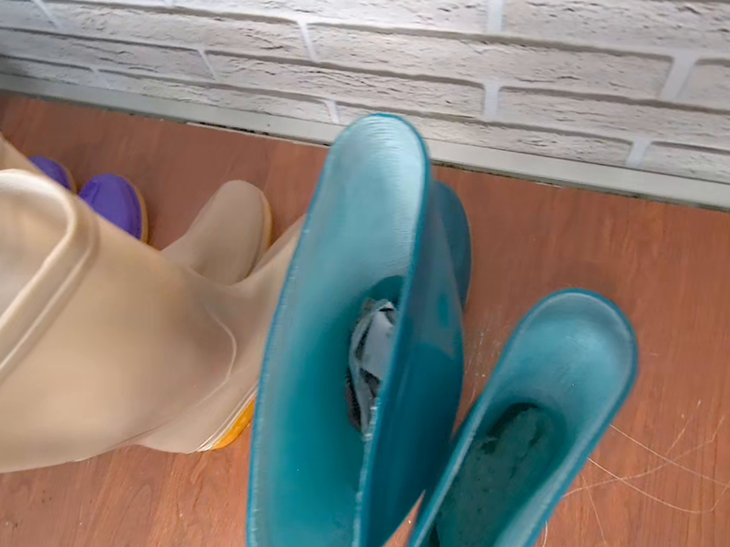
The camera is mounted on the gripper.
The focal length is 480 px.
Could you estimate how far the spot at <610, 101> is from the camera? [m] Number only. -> 0.40
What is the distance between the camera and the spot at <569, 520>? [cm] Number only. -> 37
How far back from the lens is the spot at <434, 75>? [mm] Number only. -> 425
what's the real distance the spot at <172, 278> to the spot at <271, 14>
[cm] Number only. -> 24
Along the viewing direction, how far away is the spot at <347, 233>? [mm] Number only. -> 226
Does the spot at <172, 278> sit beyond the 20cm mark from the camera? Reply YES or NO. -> YES.
